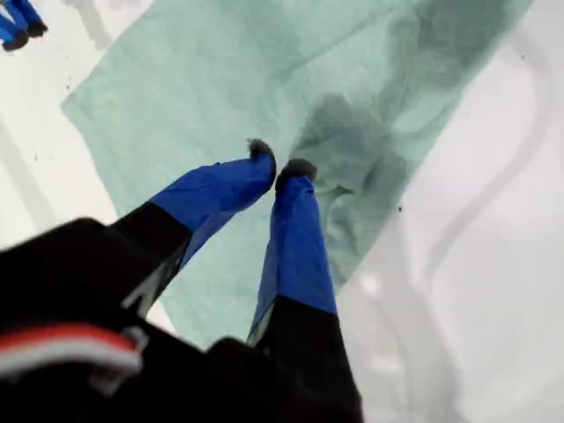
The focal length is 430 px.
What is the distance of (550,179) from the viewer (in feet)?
0.743

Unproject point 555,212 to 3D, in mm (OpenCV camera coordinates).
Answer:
(145, 1, 229)

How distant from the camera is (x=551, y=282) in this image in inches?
9.37

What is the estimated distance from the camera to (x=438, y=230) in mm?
256

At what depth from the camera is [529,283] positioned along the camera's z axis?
24.2 centimetres

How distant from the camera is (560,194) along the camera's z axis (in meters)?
0.226

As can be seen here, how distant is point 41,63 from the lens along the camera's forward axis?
1.202 feet

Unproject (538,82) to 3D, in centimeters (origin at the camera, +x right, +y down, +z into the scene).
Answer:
(12.9, -6.5, 21.8)

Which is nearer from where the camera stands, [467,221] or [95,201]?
[467,221]

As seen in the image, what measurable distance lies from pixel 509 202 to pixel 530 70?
0.223 feet

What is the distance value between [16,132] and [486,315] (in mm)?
409

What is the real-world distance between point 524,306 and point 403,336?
0.073 metres

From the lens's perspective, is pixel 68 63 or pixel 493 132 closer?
pixel 493 132

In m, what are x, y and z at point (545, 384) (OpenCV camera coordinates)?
(0.154, 0.100, 0.252)

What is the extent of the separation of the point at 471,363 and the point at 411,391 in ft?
0.145

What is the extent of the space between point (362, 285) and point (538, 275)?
10.0cm

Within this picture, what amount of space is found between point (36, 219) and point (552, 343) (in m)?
0.416

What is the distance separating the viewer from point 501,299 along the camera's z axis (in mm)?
250

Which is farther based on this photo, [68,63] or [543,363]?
[68,63]

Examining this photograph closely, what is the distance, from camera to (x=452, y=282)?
260 mm

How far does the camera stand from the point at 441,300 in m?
0.265
